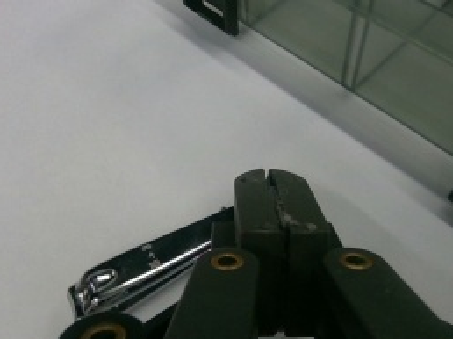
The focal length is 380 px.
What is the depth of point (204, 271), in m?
0.07
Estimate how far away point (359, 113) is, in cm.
12.2
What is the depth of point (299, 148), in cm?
11.9
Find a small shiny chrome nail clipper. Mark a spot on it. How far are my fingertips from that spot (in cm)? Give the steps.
Where the fingertips would meet: pixel (270, 232), depth: about 11.2 cm
Small shiny chrome nail clipper: pixel (143, 264), depth: about 10.5 cm
Forward = object depth - fingertip depth = 10.5 - 11.2 = -0.7 cm
Right of the fingertips: about -3.5 cm
Down from the fingertips: about 0.8 cm
Distance = sqrt(forward^2 + right^2 + down^2) = sqrt((-0.7)^2 + (-3.5)^2 + 0.8^2) = 3.7 cm
